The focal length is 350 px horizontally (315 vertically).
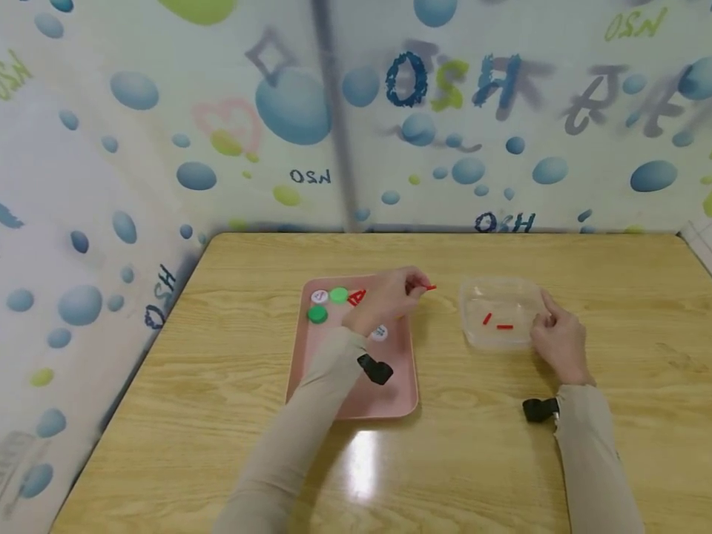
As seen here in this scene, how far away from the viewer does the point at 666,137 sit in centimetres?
53.9

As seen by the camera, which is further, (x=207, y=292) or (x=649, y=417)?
(x=207, y=292)

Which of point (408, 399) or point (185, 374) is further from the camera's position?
point (185, 374)

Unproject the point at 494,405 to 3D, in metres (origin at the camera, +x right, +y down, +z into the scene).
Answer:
(0.200, 0.221, 0.494)

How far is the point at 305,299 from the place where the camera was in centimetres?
63.5

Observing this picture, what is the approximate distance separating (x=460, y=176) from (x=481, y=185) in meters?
0.046

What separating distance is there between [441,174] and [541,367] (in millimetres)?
410

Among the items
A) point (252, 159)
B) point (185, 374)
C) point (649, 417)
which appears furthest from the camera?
point (252, 159)

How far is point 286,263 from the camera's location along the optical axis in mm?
739

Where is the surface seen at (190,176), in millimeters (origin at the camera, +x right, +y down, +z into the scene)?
(-308, -190, 688)

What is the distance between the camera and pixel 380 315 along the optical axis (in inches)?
18.72

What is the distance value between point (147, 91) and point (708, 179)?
929 mm

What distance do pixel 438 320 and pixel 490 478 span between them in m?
0.256

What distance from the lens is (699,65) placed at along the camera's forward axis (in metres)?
0.462

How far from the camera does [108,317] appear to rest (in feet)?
1.782

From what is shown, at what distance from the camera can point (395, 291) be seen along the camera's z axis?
0.489 m

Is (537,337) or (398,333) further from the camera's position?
(398,333)

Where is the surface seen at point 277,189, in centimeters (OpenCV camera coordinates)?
(-15.4, -17.2, 71.7)

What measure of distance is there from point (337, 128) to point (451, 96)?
18.9 cm

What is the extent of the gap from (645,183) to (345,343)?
627 mm

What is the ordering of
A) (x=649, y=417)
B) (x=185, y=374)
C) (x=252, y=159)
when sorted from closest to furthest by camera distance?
(x=649, y=417), (x=185, y=374), (x=252, y=159)

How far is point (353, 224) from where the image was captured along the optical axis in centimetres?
77.1

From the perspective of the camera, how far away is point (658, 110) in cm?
50.9
